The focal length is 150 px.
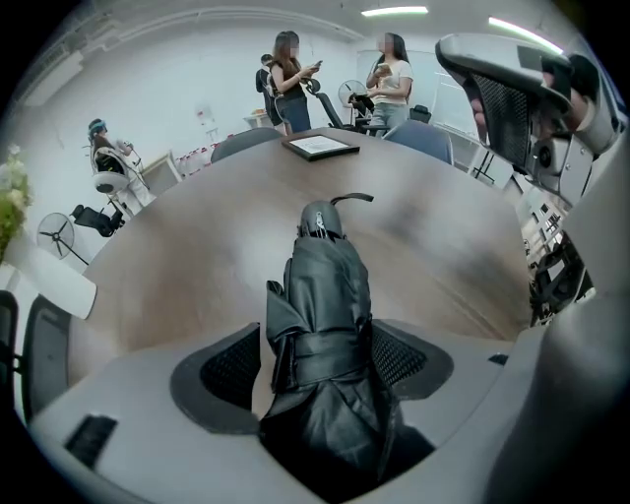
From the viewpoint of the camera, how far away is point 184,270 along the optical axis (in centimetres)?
15.4

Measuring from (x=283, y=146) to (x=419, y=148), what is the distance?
0.763m

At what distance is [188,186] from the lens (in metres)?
0.311

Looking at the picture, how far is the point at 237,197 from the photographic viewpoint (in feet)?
0.781

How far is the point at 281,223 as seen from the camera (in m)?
0.187

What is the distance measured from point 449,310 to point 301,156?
390 mm

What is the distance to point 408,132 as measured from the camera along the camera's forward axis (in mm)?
629

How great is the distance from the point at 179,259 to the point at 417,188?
39.5 centimetres

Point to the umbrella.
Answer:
(320, 316)

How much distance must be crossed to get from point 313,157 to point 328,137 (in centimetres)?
19.0

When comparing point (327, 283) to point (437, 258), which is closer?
point (327, 283)

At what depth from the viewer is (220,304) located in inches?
5.02

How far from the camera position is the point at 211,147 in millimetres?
1701

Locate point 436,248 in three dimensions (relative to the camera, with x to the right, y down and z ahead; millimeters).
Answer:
(142, -3, 146)

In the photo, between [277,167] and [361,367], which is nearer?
[361,367]

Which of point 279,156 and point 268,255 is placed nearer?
point 268,255

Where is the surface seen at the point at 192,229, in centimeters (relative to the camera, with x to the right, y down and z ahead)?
(-19.8, -3.5, 20.0)

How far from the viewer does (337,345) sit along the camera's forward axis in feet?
0.269
